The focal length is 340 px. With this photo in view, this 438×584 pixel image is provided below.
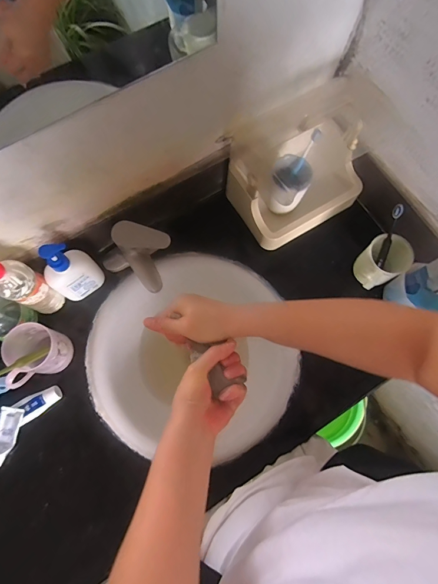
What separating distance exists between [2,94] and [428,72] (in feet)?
3.06

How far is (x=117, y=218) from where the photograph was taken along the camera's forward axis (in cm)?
65.2

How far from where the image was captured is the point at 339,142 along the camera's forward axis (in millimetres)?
718

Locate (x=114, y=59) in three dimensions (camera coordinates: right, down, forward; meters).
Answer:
(-0.424, -0.944, 1.378)

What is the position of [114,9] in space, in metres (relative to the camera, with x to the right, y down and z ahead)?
(-0.479, -1.293, 1.557)

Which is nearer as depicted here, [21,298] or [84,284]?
[21,298]

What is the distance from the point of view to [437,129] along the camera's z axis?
549 millimetres

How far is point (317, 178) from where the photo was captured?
787mm

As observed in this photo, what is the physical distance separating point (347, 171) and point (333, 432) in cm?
76.7

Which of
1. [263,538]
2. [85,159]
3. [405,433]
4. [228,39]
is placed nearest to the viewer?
[263,538]

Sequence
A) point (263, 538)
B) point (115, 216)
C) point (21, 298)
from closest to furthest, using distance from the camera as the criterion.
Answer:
point (263, 538), point (21, 298), point (115, 216)

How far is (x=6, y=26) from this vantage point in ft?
1.74

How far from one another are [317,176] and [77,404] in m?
0.70

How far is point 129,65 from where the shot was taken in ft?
4.57

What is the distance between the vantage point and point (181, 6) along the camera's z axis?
0.81 metres

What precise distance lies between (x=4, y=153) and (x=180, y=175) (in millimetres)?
322

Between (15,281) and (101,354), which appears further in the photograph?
(101,354)

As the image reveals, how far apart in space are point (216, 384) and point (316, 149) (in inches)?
23.37

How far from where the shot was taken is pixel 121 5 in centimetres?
137.1

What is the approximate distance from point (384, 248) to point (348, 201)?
0.466 feet

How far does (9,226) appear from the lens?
0.54 meters

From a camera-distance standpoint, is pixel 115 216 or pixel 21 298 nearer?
pixel 21 298

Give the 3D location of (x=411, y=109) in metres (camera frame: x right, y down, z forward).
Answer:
(0.319, -0.302, 0.563)
